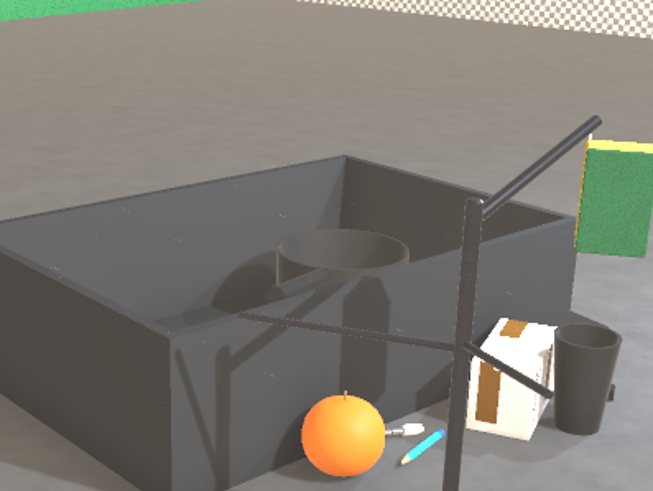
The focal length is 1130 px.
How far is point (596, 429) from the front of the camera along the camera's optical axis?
119.7 cm

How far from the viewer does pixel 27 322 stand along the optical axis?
3.787ft

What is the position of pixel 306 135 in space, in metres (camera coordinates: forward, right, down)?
(2.537, -0.044, -0.243)

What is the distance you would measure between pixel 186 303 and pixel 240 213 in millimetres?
140

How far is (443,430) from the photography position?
46.21 inches

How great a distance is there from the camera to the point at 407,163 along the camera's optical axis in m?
2.32

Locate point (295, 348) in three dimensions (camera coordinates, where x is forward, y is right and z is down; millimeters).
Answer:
(1075, -30, 98)

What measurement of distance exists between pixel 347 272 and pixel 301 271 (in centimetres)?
5.9

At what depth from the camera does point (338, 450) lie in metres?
1.05

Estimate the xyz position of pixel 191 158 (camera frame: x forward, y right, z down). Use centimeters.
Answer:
(229.8, -27.3, -17.5)

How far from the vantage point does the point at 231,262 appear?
1.52 m

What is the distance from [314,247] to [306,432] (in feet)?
1.60

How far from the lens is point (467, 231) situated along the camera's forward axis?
2.849 ft

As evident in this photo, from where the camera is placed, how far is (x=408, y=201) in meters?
1.54

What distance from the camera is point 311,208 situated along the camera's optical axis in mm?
1597
